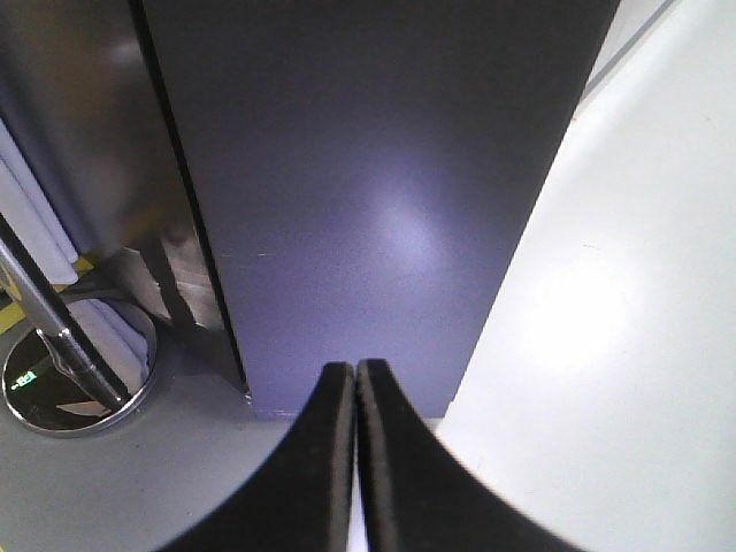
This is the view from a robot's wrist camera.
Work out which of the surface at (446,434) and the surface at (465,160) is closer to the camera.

the surface at (465,160)

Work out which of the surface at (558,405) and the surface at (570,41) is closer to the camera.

the surface at (570,41)

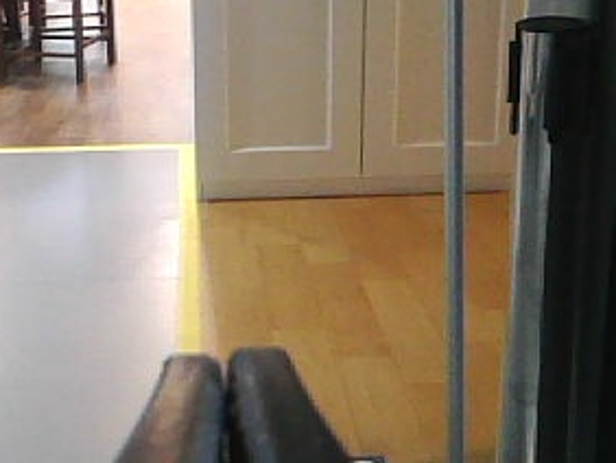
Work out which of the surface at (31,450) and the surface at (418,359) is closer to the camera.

the surface at (31,450)

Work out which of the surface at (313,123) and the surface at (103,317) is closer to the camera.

the surface at (103,317)

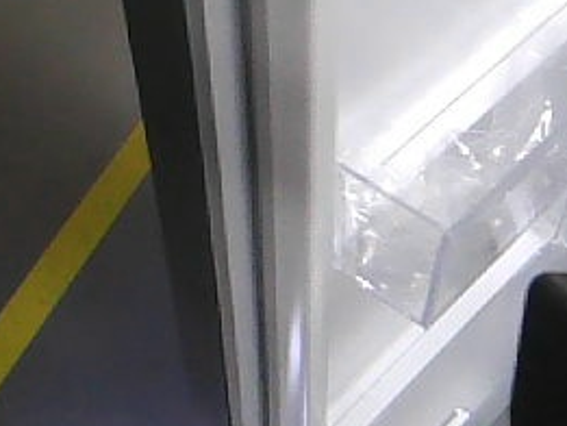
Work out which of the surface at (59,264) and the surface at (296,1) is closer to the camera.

the surface at (296,1)

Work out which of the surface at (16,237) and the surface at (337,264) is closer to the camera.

the surface at (337,264)

